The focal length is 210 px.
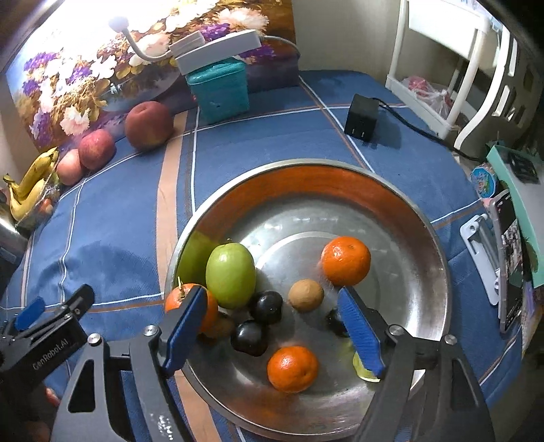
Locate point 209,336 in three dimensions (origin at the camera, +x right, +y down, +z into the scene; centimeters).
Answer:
(-4.8, 7.9, 14.3)

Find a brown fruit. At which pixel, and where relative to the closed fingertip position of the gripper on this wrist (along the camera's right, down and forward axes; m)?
[306, 295], offset (0.025, 0.009, 0.018)

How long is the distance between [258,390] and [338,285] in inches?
4.25

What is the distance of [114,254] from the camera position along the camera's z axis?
19.3cm

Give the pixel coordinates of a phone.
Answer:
(510, 258)

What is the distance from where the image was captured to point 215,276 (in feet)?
0.47

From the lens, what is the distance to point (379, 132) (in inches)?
9.78

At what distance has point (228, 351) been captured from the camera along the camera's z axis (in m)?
0.15

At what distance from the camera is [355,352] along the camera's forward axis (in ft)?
0.47

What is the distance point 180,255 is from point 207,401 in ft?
0.38

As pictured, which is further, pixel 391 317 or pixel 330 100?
pixel 330 100

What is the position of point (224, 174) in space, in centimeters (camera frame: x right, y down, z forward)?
(-5.2, -6.7, 22.3)

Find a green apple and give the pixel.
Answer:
(230, 275)

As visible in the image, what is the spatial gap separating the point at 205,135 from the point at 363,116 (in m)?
0.21

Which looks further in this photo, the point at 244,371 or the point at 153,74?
the point at 153,74

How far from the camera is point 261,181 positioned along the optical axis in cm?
18.7

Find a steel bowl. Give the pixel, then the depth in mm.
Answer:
(306,167), 186 mm

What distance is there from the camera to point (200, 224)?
0.556 feet

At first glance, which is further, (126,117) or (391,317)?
(126,117)

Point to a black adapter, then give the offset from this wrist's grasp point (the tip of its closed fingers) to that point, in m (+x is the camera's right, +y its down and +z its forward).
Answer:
(360, 119), offset (0.111, -0.180, 0.086)

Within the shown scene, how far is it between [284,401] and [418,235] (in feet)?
0.60

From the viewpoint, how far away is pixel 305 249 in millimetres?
185
